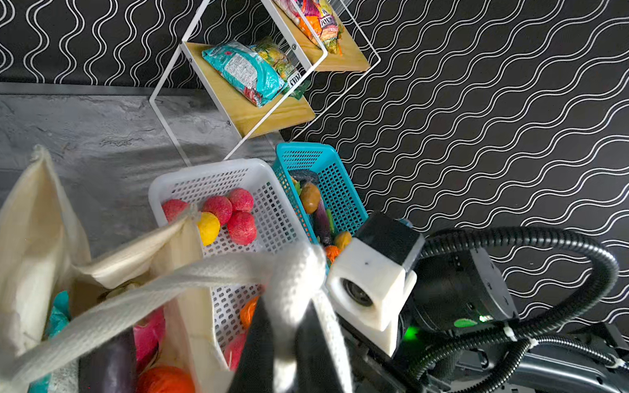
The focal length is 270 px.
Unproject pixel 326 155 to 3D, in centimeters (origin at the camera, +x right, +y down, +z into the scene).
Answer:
(3.2, -11.7, 81.3)

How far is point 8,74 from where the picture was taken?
38.1cm

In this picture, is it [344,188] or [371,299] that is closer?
[371,299]

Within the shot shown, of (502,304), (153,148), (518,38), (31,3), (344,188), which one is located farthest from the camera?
(344,188)

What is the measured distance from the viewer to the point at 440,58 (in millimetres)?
637

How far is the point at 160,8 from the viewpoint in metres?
0.452

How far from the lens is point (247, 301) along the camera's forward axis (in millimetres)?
519

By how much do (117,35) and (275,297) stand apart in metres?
0.578

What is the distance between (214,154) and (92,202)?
267mm

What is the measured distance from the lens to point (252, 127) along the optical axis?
502 mm

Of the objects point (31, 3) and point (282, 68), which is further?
point (282, 68)

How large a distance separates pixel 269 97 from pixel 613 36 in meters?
0.609

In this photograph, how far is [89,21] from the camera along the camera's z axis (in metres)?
0.396

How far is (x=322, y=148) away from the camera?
0.787 meters

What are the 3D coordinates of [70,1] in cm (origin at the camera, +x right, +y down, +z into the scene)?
(-35.9, -26.8, 35.6)

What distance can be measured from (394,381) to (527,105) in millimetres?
621

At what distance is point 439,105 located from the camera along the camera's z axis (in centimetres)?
66.0
